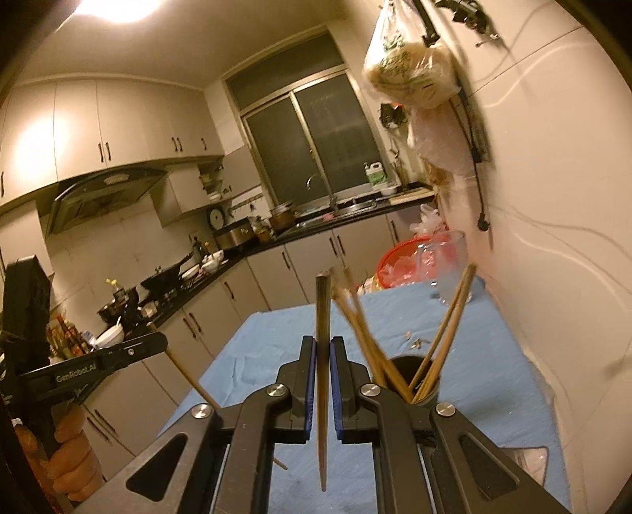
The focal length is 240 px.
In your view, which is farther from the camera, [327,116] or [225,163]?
[225,163]

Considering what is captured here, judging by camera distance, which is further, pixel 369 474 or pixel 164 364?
pixel 164 364

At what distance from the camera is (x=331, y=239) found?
1600mm

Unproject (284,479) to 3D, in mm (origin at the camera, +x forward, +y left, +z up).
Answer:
(249, 48, -275)

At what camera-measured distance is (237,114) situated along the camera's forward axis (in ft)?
6.084

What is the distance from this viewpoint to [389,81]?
42.1cm

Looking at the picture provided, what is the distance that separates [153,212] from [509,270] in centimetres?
220.1

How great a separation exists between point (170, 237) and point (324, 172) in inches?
56.91

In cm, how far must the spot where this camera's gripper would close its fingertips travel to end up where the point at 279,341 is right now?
49.5

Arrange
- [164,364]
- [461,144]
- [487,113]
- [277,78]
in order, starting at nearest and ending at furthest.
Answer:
[487,113] < [461,144] < [164,364] < [277,78]

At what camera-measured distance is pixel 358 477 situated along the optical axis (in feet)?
0.746

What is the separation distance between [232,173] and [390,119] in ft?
4.973

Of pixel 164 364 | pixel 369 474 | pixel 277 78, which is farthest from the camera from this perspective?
pixel 277 78

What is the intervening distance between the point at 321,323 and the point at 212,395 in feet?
1.610

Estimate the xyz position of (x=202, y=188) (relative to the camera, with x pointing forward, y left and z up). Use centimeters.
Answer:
(178.8, 99.1, 76.8)

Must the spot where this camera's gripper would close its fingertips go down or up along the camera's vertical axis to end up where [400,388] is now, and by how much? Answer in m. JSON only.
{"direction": "down", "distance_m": 0.091}

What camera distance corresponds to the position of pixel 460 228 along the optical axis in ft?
3.056

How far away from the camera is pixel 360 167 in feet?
6.333

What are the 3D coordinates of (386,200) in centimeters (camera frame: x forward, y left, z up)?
(155.7, -45.6, 54.0)

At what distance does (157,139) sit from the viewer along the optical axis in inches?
48.75

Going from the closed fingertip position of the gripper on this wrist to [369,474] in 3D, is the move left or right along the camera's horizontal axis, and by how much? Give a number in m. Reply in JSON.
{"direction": "right", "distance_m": 0.062}

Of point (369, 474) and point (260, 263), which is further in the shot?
point (260, 263)

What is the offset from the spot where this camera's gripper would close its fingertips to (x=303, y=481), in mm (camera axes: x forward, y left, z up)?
(112, 22, -232)

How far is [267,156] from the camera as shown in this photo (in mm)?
2051

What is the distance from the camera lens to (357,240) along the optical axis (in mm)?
1560

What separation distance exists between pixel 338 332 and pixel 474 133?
604 millimetres

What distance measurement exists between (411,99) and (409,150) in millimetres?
1173
